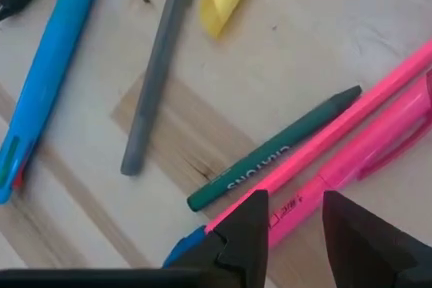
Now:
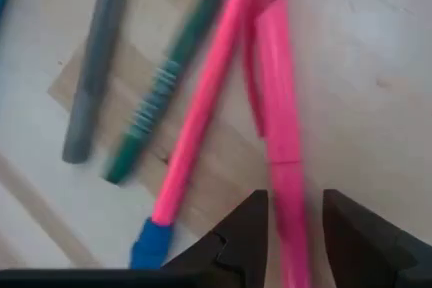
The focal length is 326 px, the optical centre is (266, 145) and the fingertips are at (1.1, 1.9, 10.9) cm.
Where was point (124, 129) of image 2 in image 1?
[173, 149]
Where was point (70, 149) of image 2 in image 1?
[127, 163]
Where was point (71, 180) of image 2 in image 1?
[127, 190]
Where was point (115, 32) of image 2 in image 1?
[166, 69]
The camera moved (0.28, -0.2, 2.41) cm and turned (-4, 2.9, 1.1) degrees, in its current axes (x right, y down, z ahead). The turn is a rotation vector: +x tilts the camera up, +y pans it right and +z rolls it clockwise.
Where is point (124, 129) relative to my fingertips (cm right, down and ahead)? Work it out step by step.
In image 1: (173, 149)
Lens distortion: small
Corrected for the turn = (173, 149) rotated by (4, -2.9, -1.1) degrees = (155, 128)
Parallax in x = 155 - 124 = 31 px
Pixels from centre = 155 - 266 = -111 px
Depth = (focal length * move right - pixels from centre * move ahead) / parallax = (326 * 0.28 - (-111) * 2.41) / 31 = (91.28 - (-267.51)) / 31 = 358.79 / 31 = 11.6 cm
Right of the camera = (x - centre x) * depth / focal length = (124 - 266) * 11.6 / 326 = -5.1 cm
Down from the camera = (y - centre y) * depth / focal length = (129 - 145) * 11.6 / 326 = -0.6 cm
From the fingertips = (right, down, depth) - fingertips = (-5.1, -0.6, 11.6) - (1.1, 1.9, 10.9) = (-6.2, -2.5, 0.7) cm
Would the fingertips close on that exact spot? no
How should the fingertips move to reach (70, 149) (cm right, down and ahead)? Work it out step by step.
In image 1: (127, 163)
Lens distortion: small
Corrected for the turn = (127, 163) rotated by (4, -2.9, -1.1) degrees = (107, 143)
Parallax in x = 107 - 70 = 37 px
Pixels from centre = 107 - 266 = -159 px
Depth = (focal length * move right - pixels from centre * move ahead) / parallax = (326 * 0.28 - (-159) * 2.41) / 37 = (91.28 - (-383.19)) / 37 = 474.47 / 37 = 12.8 cm
Right of the camera = (x - centre x) * depth / focal length = (70 - 266) * 12.8 / 326 = -7.7 cm
Down from the camera = (y - centre y) * depth / focal length = (149 - 145) * 12.8 / 326 = 0.2 cm
From the fingertips = (right, down, depth) - fingertips = (-7.7, 0.2, 12.8) - (1.1, 1.9, 10.9) = (-8.8, -1.7, 1.9) cm
Would the fingertips close on that exact spot? no
